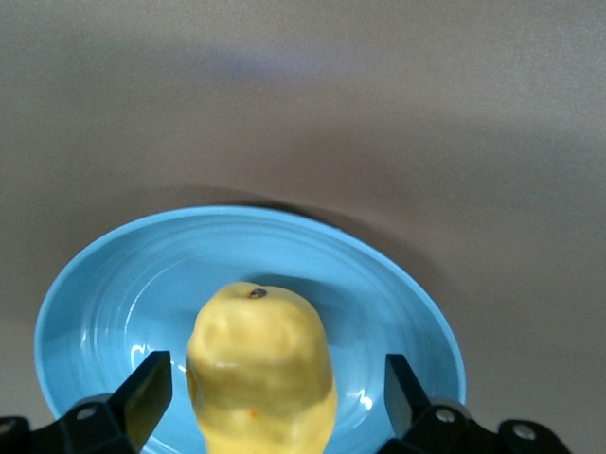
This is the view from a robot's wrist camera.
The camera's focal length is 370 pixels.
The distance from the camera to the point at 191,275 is 17.0 cm.
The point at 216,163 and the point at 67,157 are 6.4 cm apart.
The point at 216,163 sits 15.1 cm from the camera.
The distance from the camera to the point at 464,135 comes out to 14.1 cm.
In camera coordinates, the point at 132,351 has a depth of 18.9 cm.
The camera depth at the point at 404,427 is 11.7 cm.
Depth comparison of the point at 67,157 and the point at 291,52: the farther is the point at 67,157.
